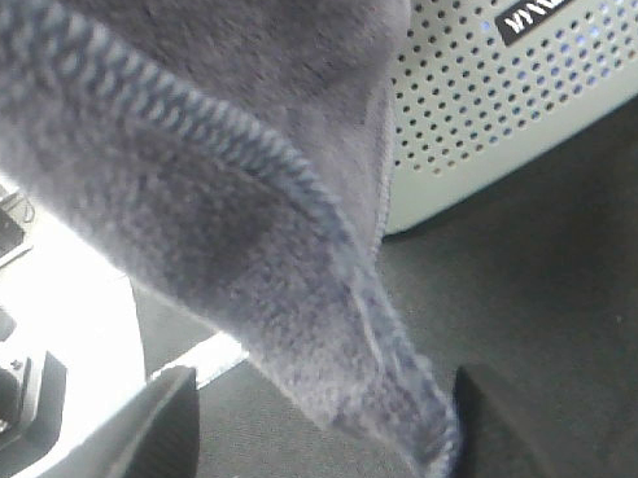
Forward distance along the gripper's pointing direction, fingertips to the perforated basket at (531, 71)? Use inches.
12.3 inches.
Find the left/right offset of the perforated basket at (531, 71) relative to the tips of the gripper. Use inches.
Right 5.3 inches.
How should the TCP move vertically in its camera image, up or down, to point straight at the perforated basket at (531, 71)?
Up.
